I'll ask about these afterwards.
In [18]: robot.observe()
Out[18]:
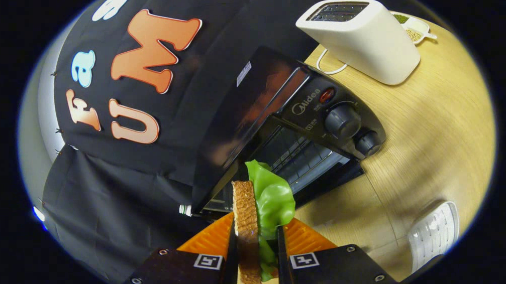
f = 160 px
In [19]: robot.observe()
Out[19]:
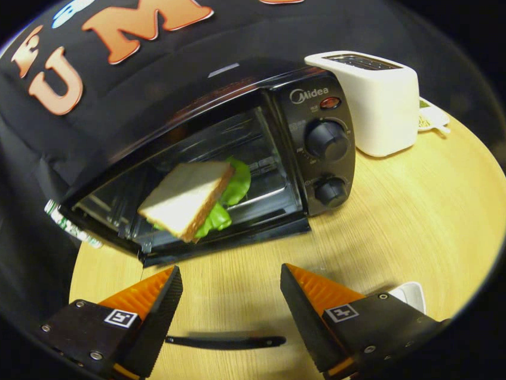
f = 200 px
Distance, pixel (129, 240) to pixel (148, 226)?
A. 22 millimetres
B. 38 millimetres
B. 38 millimetres
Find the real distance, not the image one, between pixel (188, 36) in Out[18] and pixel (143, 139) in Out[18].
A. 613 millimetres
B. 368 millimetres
A. 613 millimetres
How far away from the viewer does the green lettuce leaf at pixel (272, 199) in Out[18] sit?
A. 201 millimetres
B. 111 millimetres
B. 111 millimetres
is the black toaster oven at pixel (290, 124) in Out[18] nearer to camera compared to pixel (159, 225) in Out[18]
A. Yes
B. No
A. Yes
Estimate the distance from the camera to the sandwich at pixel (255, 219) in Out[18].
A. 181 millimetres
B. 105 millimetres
B. 105 millimetres
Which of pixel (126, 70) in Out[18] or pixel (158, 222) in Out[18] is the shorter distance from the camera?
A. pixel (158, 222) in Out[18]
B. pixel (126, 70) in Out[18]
B. pixel (126, 70) in Out[18]
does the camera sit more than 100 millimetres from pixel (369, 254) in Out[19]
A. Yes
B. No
A. Yes
